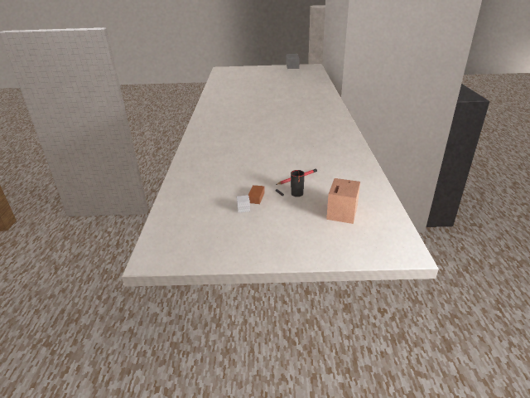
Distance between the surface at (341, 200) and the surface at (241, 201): 23.6 centimeters
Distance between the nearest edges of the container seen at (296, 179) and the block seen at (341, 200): 7.9 centimeters
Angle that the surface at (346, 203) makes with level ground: 90°
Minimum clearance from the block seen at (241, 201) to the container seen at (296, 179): 11.7 centimeters
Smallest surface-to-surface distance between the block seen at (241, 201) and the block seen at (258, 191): 0.9 centimeters
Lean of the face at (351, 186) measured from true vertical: 90°
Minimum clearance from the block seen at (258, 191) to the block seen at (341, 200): 17.2 centimeters
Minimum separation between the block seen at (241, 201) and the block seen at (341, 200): 18.5 centimeters
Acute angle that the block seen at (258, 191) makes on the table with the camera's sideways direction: 78°
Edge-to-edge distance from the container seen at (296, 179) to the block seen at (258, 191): 6.9 centimeters
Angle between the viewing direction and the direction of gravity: 58°
